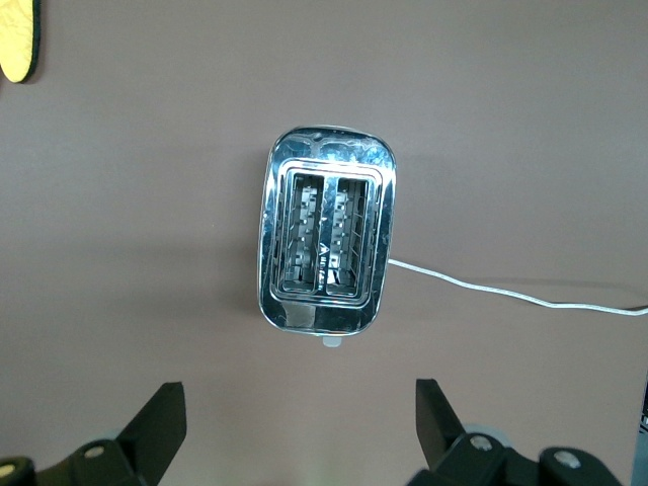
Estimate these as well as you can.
**Question:** What is the true length of the toaster, not its size in pixels? No need to be exact.
**Answer:** 25 cm

